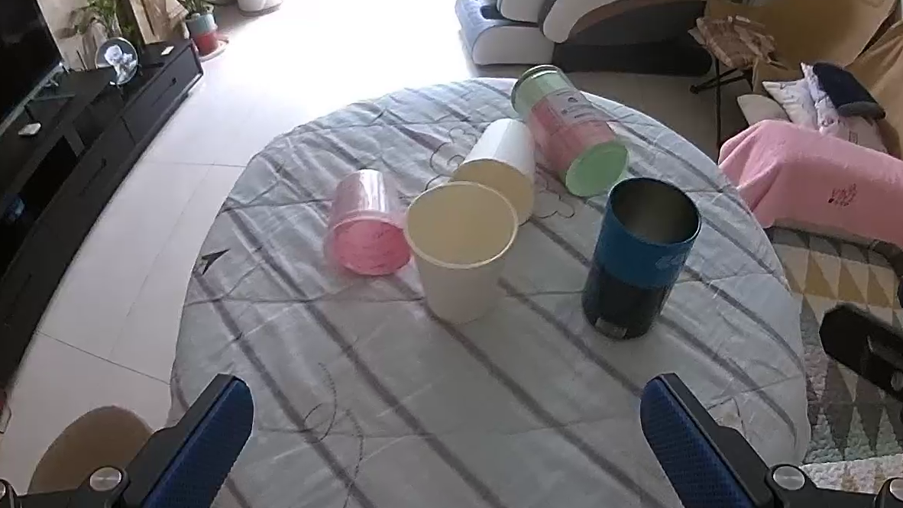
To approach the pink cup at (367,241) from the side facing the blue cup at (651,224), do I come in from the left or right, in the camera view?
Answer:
right
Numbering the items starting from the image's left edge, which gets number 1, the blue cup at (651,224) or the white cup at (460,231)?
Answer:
the white cup
